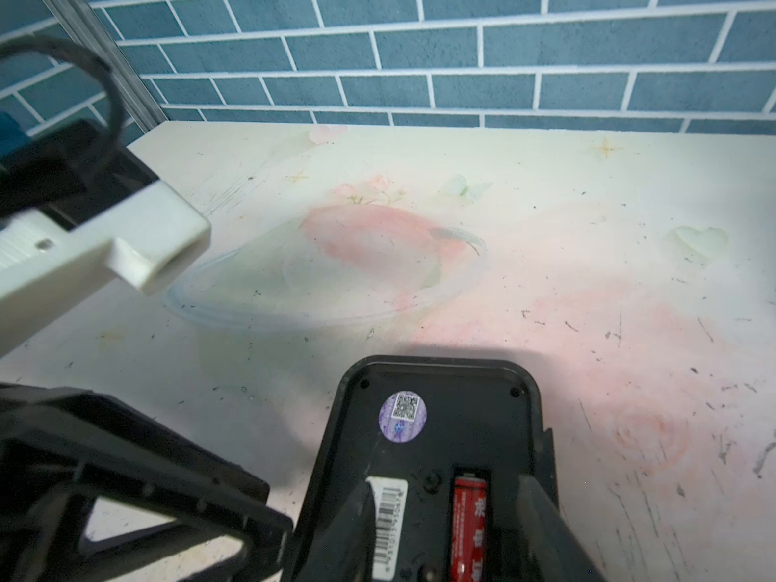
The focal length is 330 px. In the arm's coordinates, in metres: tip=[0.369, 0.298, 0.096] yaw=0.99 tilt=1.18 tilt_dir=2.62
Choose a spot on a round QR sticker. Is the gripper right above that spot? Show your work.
Round QR sticker: at (404, 413)
Going straight down, the gripper lands at: (455, 523)
Offset right in the picture ≈ -0.023 m
Offset up in the picture ≈ 0.041 m
Picture right, in the arm's axes = (cos(yaw), sin(yaw)) = (cos(0.99), sin(0.99)) = (0.549, 0.836)
Picture up, in the arm's axes = (-sin(yaw), cos(yaw)) = (-0.836, 0.549)
Move = offset right × picture right + offset up × picture up = -0.023 × (0.549, 0.836) + 0.041 × (-0.836, 0.549) = (-0.047, 0.003) m
Goal = tip + move = (0.369, 0.298) + (-0.047, 0.003) = (0.322, 0.301) m
Distance to move = √((-0.047)² + 0.003²) = 0.047 m
Lined up (within 0.02 m)? 0.047 ≥ 0.02, so no
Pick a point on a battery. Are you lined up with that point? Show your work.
Battery: at (468, 533)
Going straight down, the gripper lands at: (455, 523)
Offset right in the picture ≈ 0.005 m
Offset up in the picture ≈ -0.004 m
Picture right, in the arm's axes = (cos(yaw), sin(yaw)) = (cos(0.99), sin(0.99)) = (0.549, 0.836)
Picture up, in the arm's axes = (-sin(yaw), cos(yaw)) = (-0.836, 0.549)
Move = offset right × picture right + offset up × picture up = 0.005 × (0.549, 0.836) + (-0.004) × (-0.836, 0.549) = (0.006, 0.002) m
Goal = tip + move = (0.369, 0.298) + (0.006, 0.002) = (0.375, 0.300) m
Distance to move = √(0.006² + 0.002²) = 0.006 m
Lined up (within 0.02 m)? 0.006 < 0.02, so yes
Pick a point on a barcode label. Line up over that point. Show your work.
Barcode label: at (387, 523)
Going straight down, the gripper lands at: (455, 523)
Offset right in the picture ≈ -0.027 m
Offset up in the picture ≈ -0.001 m
Picture right, in the arm's axes = (cos(yaw), sin(yaw)) = (cos(0.99), sin(0.99)) = (0.549, 0.836)
Picture up, in the arm's axes = (-sin(yaw), cos(yaw)) = (-0.836, 0.549)
Move = offset right × picture right + offset up × picture up = -0.027 × (0.549, 0.836) + (-0.001) × (-0.836, 0.549) = (-0.014, -0.023) m
Goal = tip + move = (0.369, 0.298) + (-0.014, -0.023) = (0.355, 0.275) m
Distance to move = √((-0.014)² + (-0.023)²) = 0.027 m
Already lined up (within 0.02 m)? 0.027 ≥ 0.02, so no
